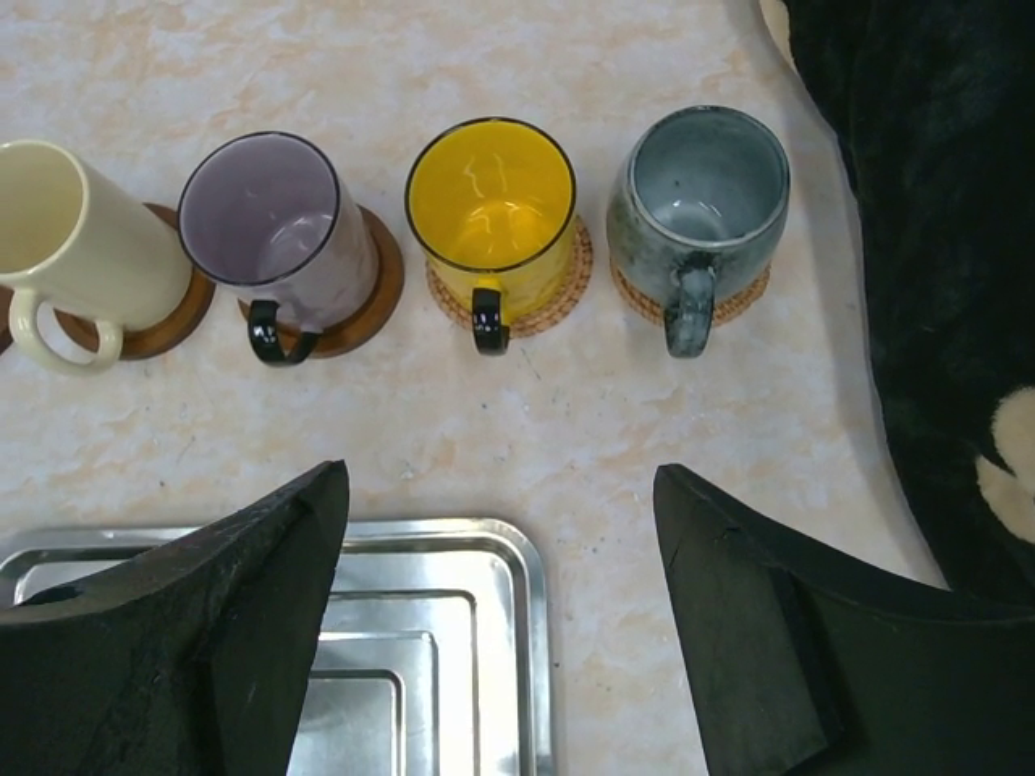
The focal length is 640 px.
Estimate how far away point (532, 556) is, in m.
0.359
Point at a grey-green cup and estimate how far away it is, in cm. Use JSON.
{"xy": [702, 186], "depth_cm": 37.8}
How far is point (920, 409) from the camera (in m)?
0.311
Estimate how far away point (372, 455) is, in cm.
39.1
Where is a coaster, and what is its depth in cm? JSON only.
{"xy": [146, 343], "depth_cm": 40.7}
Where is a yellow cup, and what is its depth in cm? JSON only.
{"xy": [490, 186], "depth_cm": 38.0}
